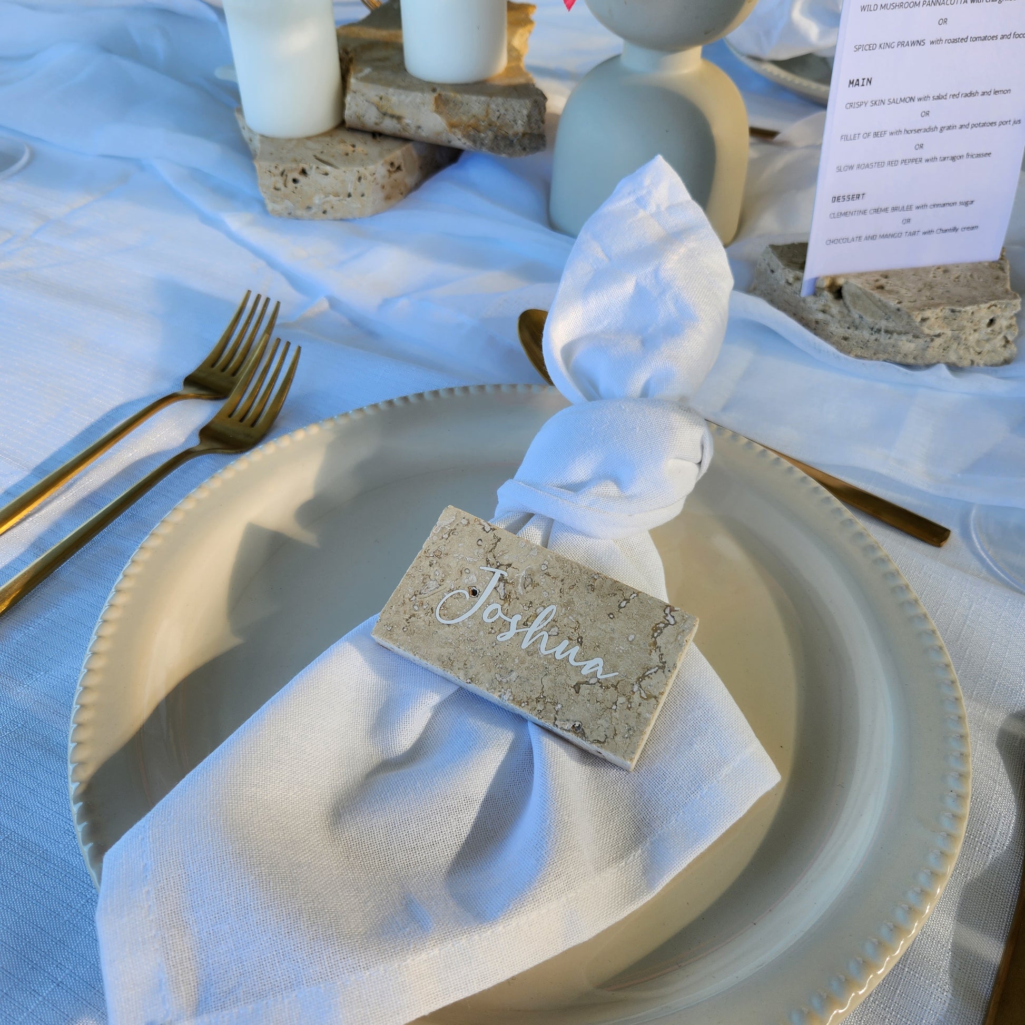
Guess the length of the gold cutlery at pixel <823, 479>.
[A] 369 mm
[B] 203 mm
[C] 671 mm
B
How long is the travertine stone place card at pixel <539, 634>?
[A] 44 mm
[B] 435 mm
[C] 203 mm
[D] 94 mm
D
Need the farther of the travertine stone place card at pixel <539, 634> and the gold cutlery at pixel <823, 479> from the camera.
[A] the travertine stone place card
[B] the gold cutlery
B
How far does the travertine stone place card at pixel <539, 634> sit from the gold cutlery at pixel <823, 479>?
[A] 41 mm
[B] 187 mm
[C] 87 mm
B
